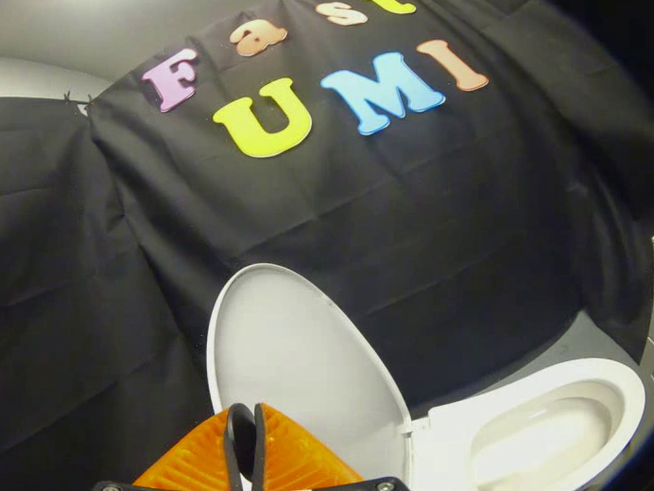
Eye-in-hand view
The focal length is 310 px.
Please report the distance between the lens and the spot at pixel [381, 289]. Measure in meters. 1.011
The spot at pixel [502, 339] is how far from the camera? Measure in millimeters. 1043
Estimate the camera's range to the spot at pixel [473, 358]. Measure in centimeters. 105.1
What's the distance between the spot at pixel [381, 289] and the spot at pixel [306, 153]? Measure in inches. 21.9
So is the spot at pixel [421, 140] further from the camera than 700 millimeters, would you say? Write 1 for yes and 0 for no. 1
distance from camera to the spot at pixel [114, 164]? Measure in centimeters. 95.1
